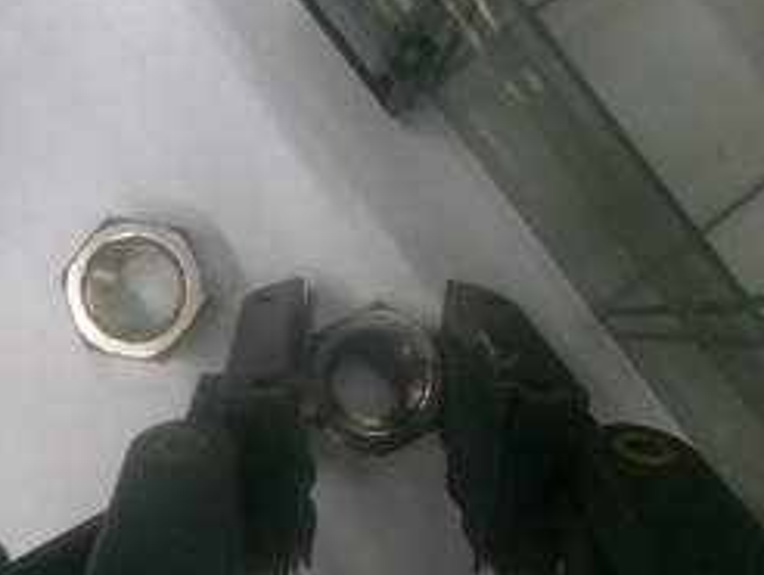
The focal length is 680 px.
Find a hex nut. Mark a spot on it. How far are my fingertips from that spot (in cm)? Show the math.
Where the fingertips would meet: pixel (359, 342), depth ~ 11.2 cm
Hex nut: pixel (116, 334), depth ~ 10.0 cm
Forward = object depth - fingertip depth = 10.0 - 11.2 = -1.2 cm
Right of the fingertips ~ -3.7 cm
Down from the fingertips ~ -0.2 cm
Total distance = sqrt(forward**2 + right**2 + down**2) = sqrt((-1.2)**2 + (-3.7)**2 + (-0.2)**2) = 3.9 cm
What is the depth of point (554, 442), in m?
0.07
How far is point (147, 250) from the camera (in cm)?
11.0
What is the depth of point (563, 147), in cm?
7.9
